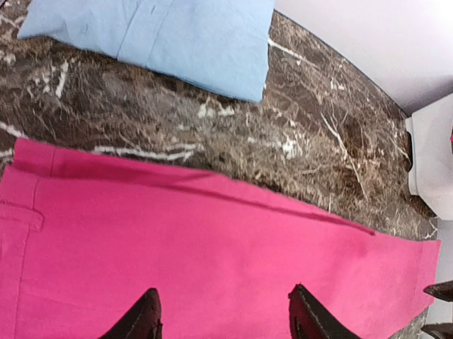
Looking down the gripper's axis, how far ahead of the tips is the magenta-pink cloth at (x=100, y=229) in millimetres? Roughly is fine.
75 millimeters
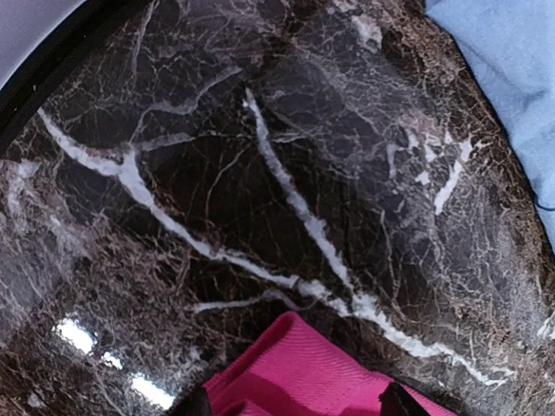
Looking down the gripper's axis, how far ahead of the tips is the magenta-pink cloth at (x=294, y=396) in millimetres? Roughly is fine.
11 millimeters
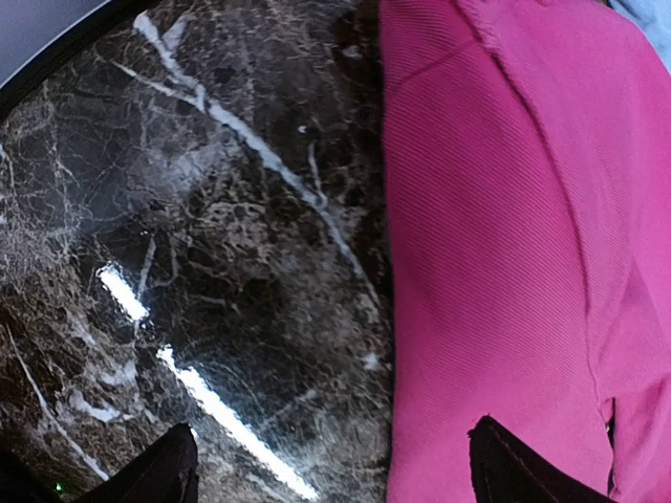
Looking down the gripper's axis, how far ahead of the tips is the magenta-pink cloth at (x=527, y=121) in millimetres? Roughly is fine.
50 millimeters
